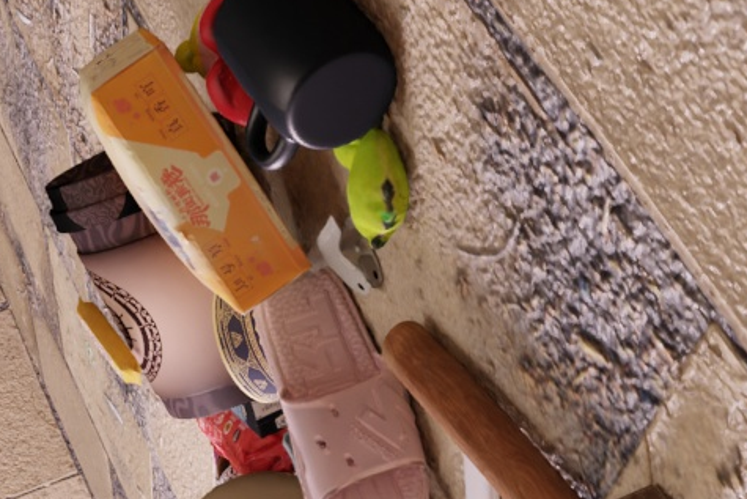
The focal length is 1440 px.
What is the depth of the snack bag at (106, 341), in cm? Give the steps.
Endpoints: (82, 299), (139, 384)
Physical span ≈ 8.7 cm
Apparent span = √((139 - 82)² + (384 - 299)²) = 102 px
Depth = focal length · physical span / apparent span = 1440 · 8.7 / 102 = 122.8 cm
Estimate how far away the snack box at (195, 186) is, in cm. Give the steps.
Endpoints: (100, 53), (269, 298)
Physical span ≈ 22.0 cm
Apparent span = √((269 - 100)² + (298 - 53)²) = 298 px
Depth = focal length · physical span / apparent span = 1440 · 22.0 / 298 = 106.3 cm
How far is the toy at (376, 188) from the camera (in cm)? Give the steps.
Endpoints: (357, 139), (384, 246)
Physical span ≈ 7.0 cm
Apparent span = √((384 - 357)² + (246 - 139)²) = 110 px
Depth = focal length · physical span / apparent span = 1440 · 7.0 / 110 = 91.6 cm
